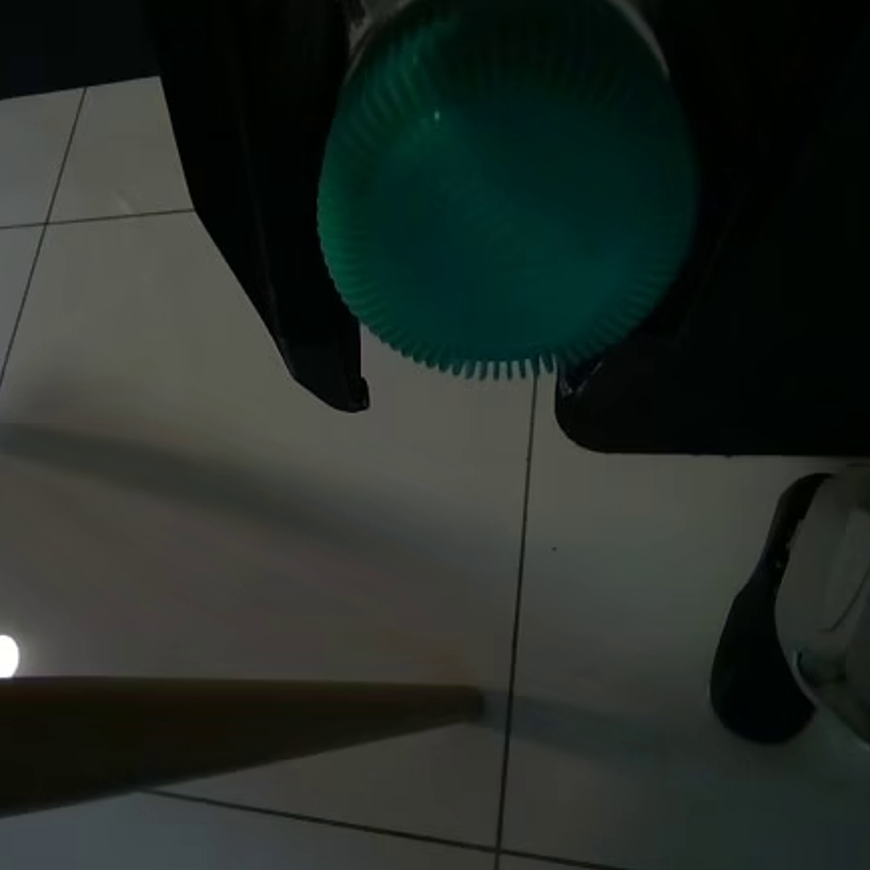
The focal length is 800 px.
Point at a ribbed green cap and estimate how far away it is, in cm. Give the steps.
Position in the image: (508, 171)
Edges: (319, 184), (696, 184)
Size in pixels = 696 − 319 = 377 px
Physical size ≈ 3.3 cm
Depth = focal length × physical size ÷ size in pixels = 800 × 3.3 ÷ 377 = 7.0 cm
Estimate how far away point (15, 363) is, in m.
0.89
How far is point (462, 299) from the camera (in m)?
0.07
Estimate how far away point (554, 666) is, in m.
0.61
